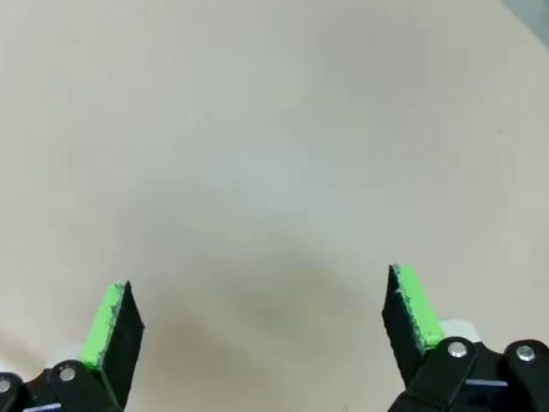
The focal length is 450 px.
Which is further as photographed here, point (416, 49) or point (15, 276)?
point (416, 49)

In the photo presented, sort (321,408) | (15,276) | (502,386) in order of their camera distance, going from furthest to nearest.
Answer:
(321,408) > (15,276) > (502,386)

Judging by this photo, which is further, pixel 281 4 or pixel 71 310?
pixel 281 4

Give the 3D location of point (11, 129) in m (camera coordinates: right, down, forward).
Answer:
(-0.147, -0.042, 0.222)

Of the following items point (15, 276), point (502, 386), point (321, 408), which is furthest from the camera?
point (321, 408)

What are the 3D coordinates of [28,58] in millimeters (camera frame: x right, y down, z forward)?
(-142, -84, 225)

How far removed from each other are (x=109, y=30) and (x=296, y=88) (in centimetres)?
11.4

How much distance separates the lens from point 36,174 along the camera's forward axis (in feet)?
0.73

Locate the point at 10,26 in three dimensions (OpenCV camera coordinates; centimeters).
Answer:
(-15.7, -10.6, 22.4)

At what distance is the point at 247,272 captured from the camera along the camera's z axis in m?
0.24

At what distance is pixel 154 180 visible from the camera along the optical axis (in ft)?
0.78

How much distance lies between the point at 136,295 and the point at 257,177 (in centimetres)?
9.1

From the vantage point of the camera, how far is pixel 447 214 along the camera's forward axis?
268 mm

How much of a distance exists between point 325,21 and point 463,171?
0.13m

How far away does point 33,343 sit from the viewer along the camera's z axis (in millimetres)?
219

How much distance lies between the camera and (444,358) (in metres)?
0.10

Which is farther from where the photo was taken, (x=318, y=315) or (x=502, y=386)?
(x=318, y=315)

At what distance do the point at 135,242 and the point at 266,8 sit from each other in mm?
156

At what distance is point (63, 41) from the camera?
0.754ft

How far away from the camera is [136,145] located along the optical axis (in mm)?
235

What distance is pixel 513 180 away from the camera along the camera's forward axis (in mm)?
279

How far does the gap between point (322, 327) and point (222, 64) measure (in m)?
0.16

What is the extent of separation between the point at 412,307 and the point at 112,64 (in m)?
0.20
